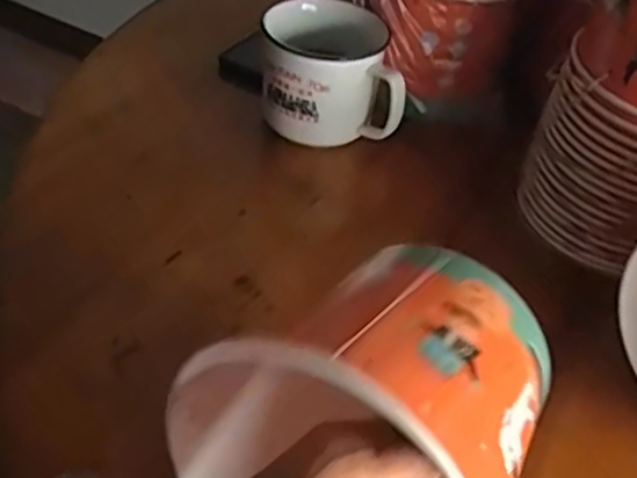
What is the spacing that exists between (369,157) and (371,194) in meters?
0.045

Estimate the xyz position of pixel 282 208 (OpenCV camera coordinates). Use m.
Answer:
(-0.029, -0.025, 0.586)

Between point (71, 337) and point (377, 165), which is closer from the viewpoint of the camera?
point (71, 337)

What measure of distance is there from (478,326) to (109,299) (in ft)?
0.922

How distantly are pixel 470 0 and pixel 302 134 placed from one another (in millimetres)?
177

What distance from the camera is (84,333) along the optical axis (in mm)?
496

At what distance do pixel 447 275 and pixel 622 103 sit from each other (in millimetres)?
223

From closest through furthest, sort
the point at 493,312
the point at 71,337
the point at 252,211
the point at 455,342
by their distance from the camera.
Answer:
the point at 455,342 < the point at 493,312 < the point at 71,337 < the point at 252,211

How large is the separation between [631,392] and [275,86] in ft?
1.188

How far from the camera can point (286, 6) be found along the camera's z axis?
63.2cm

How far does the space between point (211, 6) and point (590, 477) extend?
609mm

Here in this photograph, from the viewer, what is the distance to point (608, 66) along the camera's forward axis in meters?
0.495

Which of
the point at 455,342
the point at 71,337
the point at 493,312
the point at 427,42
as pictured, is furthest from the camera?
the point at 427,42

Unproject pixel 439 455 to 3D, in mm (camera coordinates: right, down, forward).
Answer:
(45, 81, 272)

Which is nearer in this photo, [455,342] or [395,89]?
[455,342]

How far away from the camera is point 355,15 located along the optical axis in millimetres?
657

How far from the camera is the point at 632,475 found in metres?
0.441

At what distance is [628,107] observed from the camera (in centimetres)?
49.3

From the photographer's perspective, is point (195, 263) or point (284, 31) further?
point (284, 31)

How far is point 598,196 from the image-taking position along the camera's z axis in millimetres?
532

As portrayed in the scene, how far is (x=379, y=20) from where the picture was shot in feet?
2.159

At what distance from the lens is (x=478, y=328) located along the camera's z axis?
336mm

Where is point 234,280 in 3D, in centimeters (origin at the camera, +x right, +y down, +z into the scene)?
(-6.0, 2.9, 52.4)
